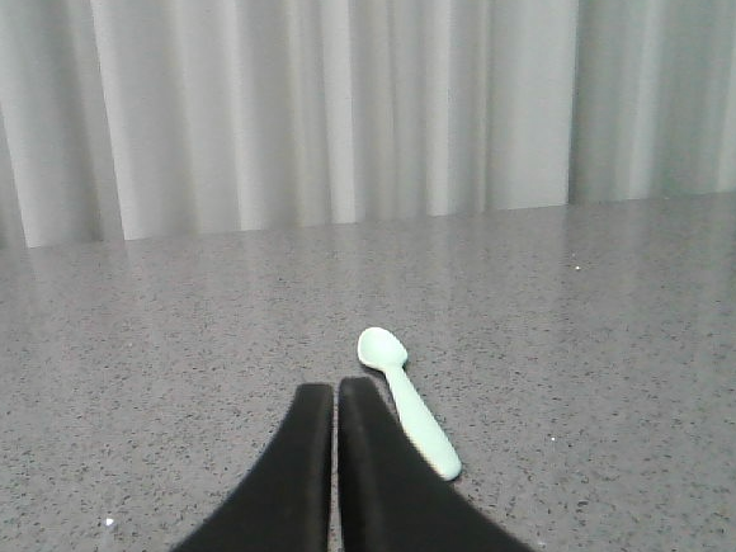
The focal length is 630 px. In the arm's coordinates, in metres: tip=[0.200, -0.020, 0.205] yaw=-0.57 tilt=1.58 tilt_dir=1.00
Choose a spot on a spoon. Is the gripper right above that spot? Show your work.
Spoon: at (380, 350)
Going straight down, the gripper lands: below the image
Offset right in the image: about 0.032 m
Offset up in the image: about 0.263 m
Image right, in the arm's axes = (cos(yaw), sin(yaw)) = (cos(-0.57), sin(-0.57)) = (0.842, -0.540)
Image up, in the arm's axes = (-sin(yaw), cos(yaw)) = (0.540, 0.842)
Move = offset right * image right + offset up * image up = 0.032 * (0.842, -0.540) + 0.263 * (0.540, 0.842) = (0.169, 0.204) m
Goal = tip + move = (0.200, -0.020) + (0.169, 0.204) = (0.369, 0.184) m
Distance to move = sqrt(0.169^2 + 0.204^2) = 0.265 m
Lined up (within 0.02 m)? 0.265 >= 0.02, so no
